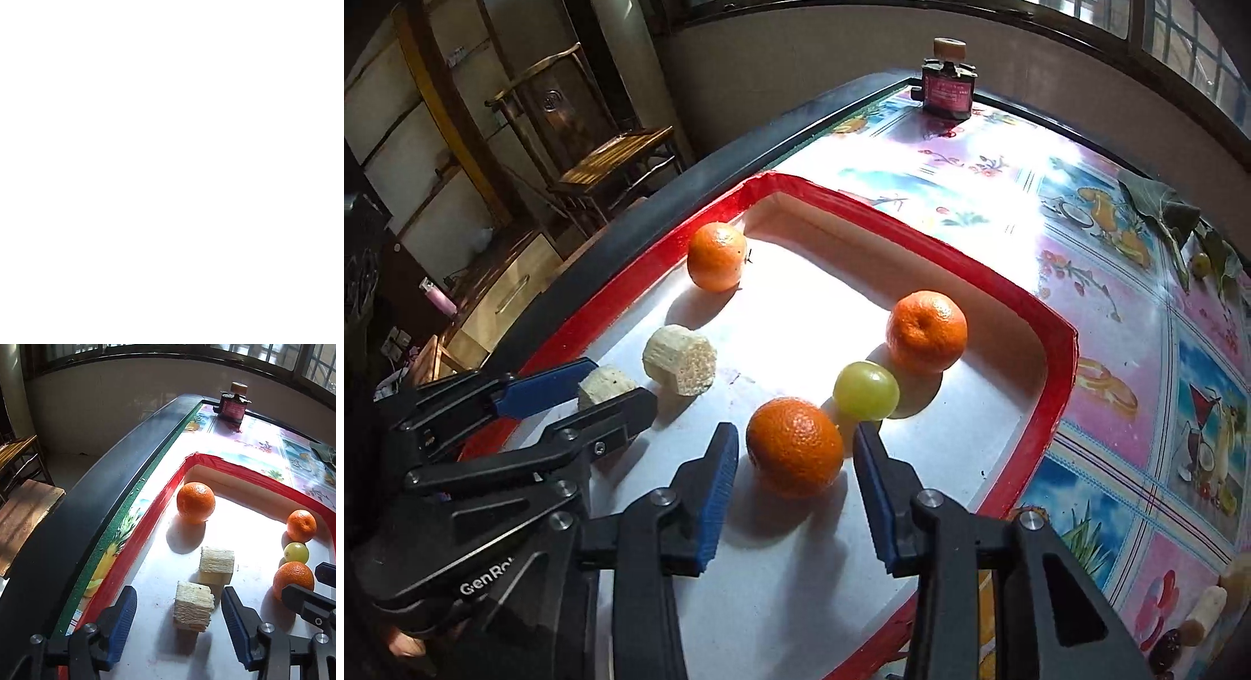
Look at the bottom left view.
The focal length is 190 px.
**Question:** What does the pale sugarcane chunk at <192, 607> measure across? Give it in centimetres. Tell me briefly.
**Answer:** About 2.4 cm.

